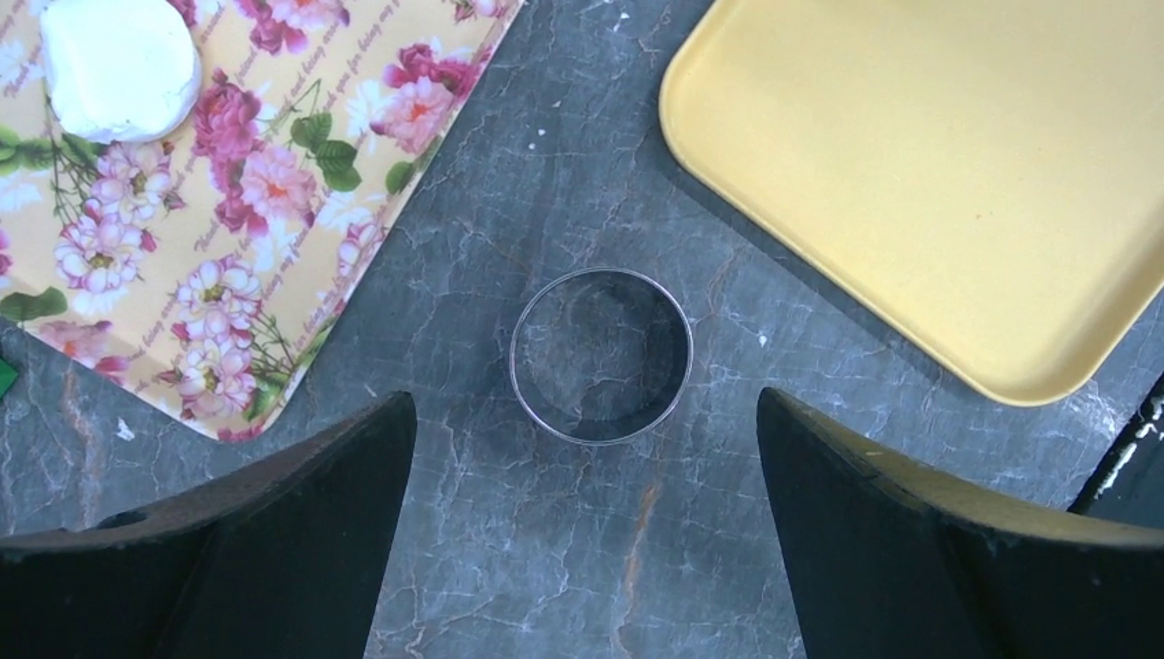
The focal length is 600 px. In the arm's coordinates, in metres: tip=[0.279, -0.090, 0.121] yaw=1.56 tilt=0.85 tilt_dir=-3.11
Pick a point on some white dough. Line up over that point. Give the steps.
White dough: at (122, 65)
Going straight down, the gripper lands at: (597, 364)
Error right in the image: about -0.189 m
Error up in the image: about 0.123 m
Image right, in the arm's axes = (cos(yaw), sin(yaw)) = (cos(1.56), sin(1.56)) = (0.011, 1.000)
Image up, in the arm's axes = (-sin(yaw), cos(yaw)) = (-1.000, 0.011)
Move = error right * image right + error up * image up = -0.189 * (0.011, 1.000) + 0.123 * (-1.000, 0.011) = (-0.125, -0.188) m
Goal = tip + move = (0.279, -0.090) + (-0.125, -0.188) = (0.154, -0.278) m
Distance to move = sqrt((-0.125)^2 + (-0.188)^2) = 0.226 m
Lined up already (within 0.02 m)? 0.226 >= 0.02, so no
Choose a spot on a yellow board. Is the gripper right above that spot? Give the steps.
Yellow board: at (927, 133)
Going straight down, the gripper lands at: (597, 364)
Error right in the image: about 0.142 m
Error up in the image: about 0.100 m
Image right, in the arm's axes = (cos(yaw), sin(yaw)) = (cos(1.56), sin(1.56)) = (0.011, 1.000)
Image up, in the arm's axes = (-sin(yaw), cos(yaw)) = (-1.000, 0.011)
Move = error right * image right + error up * image up = 0.142 * (0.011, 1.000) + 0.100 * (-1.000, 0.011) = (-0.098, 0.143) m
Goal = tip + move = (0.279, -0.090) + (-0.098, 0.143) = (0.181, 0.053) m
Distance to move = sqrt((-0.098)^2 + 0.143^2) = 0.173 m
Lined up (within 0.02 m)? 0.173 >= 0.02, so no
